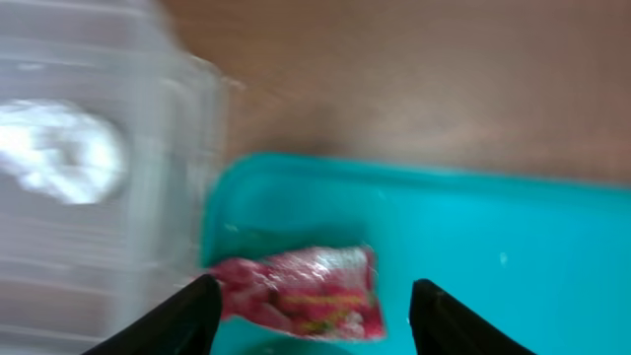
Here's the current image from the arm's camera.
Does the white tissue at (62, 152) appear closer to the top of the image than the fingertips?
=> Yes.
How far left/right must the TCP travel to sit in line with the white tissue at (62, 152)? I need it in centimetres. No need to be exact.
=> Roughly 16cm to the left for the white tissue at (62, 152).
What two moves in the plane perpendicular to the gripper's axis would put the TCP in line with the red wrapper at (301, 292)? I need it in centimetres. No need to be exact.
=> In gripper coordinates, pointing the fingers straight at the red wrapper at (301, 292) calls for a shift of 1cm to the left and 10cm down.
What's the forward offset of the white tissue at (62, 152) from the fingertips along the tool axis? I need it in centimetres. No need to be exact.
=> About 12cm, forward only.
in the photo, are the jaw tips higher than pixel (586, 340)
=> Yes.
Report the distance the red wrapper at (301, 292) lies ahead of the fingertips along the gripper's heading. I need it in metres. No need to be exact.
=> Around 0.10m to go.
